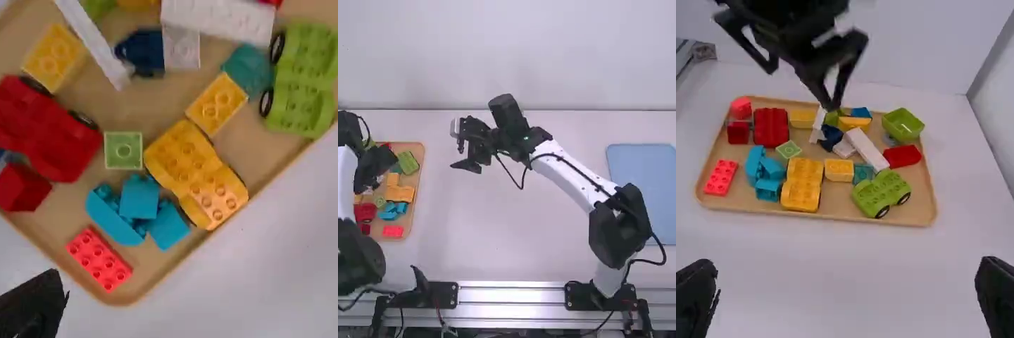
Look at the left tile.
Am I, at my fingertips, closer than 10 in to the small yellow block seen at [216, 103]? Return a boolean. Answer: True
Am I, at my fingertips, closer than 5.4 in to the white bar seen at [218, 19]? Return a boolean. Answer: False
